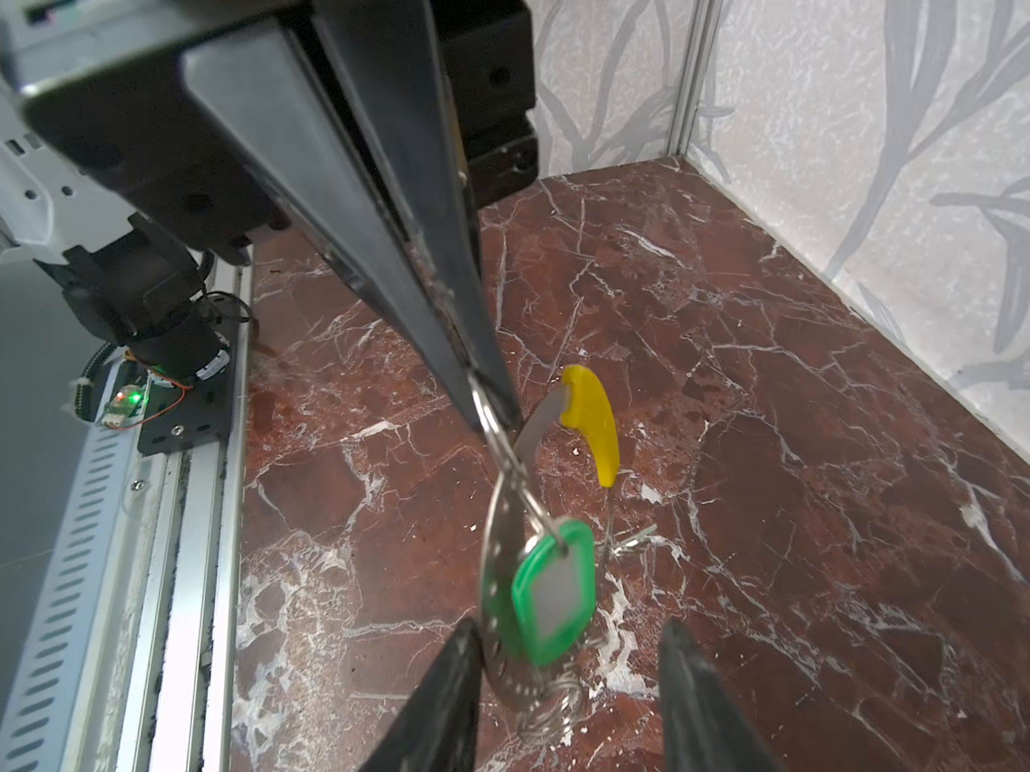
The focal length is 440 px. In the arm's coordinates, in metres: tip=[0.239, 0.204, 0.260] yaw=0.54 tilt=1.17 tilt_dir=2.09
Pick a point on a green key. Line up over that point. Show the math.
Green key: pixel (554, 595)
Going straight down, the gripper lands at: (559, 642)
Error right in the picture: about -0.002 m
Error up in the picture: about 0.007 m
Picture right, in the arm's axes = (cos(yaw), sin(yaw)) = (cos(0.54), sin(0.54)) = (0.858, 0.514)
Picture up, in the arm's axes = (-sin(yaw), cos(yaw)) = (-0.514, 0.858)
Move = error right * picture right + error up * picture up = -0.002 * (0.858, 0.514) + 0.007 * (-0.514, 0.858) = (-0.005, 0.005) m
New position = tip + move = (0.239, 0.204) + (-0.005, 0.005) = (0.234, 0.209) m
Distance to move = sqrt((-0.005)^2 + 0.005^2) = 0.007 m
Already lined up (within 0.02 m)? 0.007 < 0.02, so yes
